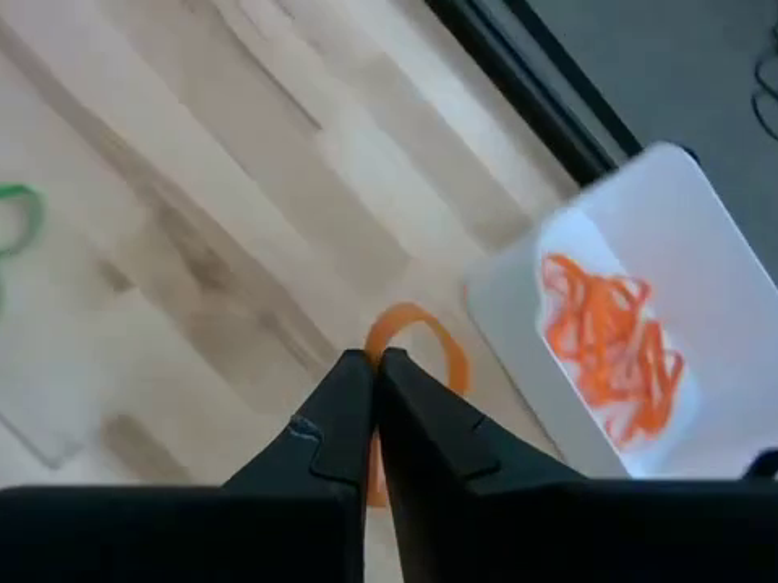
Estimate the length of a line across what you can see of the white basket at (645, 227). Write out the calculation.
Physical span ≈ 15.5 cm
Edges: (548, 433), (773, 287)
Span in the image = √((773 - 548)² + (433 - 287)²) = 268 px
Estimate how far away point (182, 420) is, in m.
0.270
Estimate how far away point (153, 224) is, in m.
0.284
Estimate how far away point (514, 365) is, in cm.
31.4
